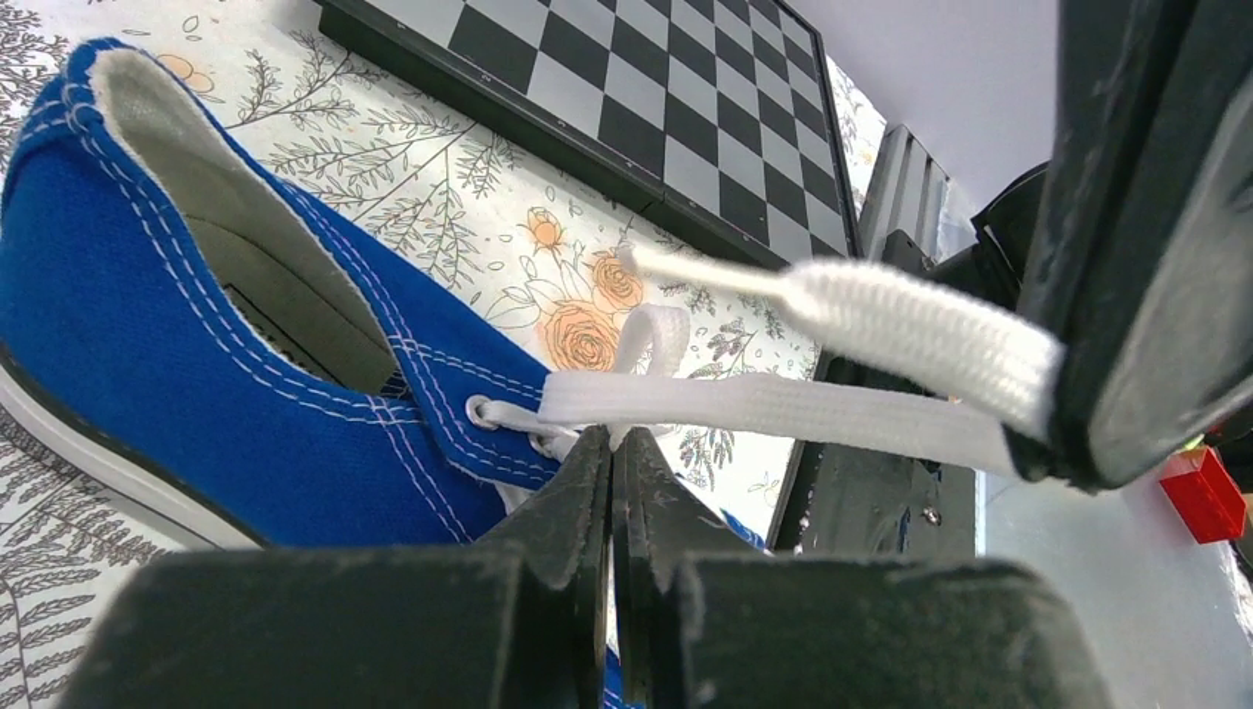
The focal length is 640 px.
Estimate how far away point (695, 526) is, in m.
0.09
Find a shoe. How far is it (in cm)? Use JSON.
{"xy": [246, 370], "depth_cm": 11.9}
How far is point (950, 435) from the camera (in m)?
0.10
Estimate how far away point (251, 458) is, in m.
0.12
